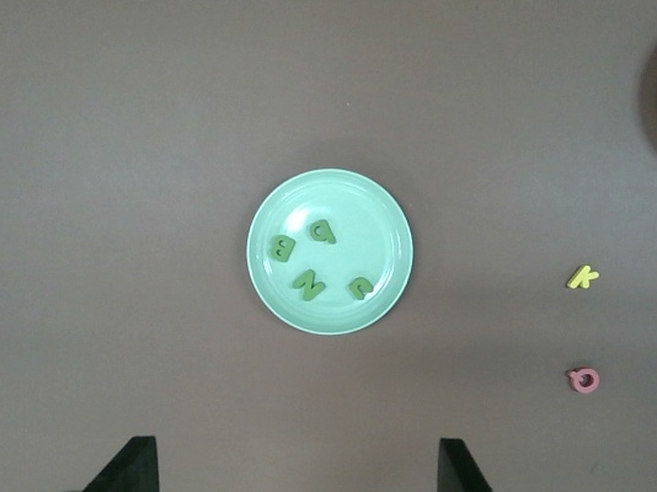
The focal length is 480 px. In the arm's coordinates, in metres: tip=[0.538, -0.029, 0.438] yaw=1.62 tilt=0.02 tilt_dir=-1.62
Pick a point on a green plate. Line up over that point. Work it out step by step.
Green plate: pixel (330, 249)
Spot straight below the gripper: (325, 305)
Gap right in the picture ≈ 0.007 m
Gap up in the picture ≈ 0.070 m
Picture right, in the arm's axes = (cos(yaw), sin(yaw)) = (cos(1.62), sin(1.62)) = (-0.049, 0.999)
Picture up, in the arm's axes = (-sin(yaw), cos(yaw)) = (-0.999, -0.049)
Move = gap right × picture right + gap up × picture up = 0.007 × (-0.049, 0.999) + 0.070 × (-0.999, -0.049) = (-0.070, 0.004) m
Goal = tip + move = (0.538, -0.029) + (-0.070, 0.004) = (0.468, -0.025) m
Distance to move = √((-0.070)² + 0.004²) = 0.070 m
Lined up before the move (within 0.02 m)? 0.070 ≥ 0.02, so no
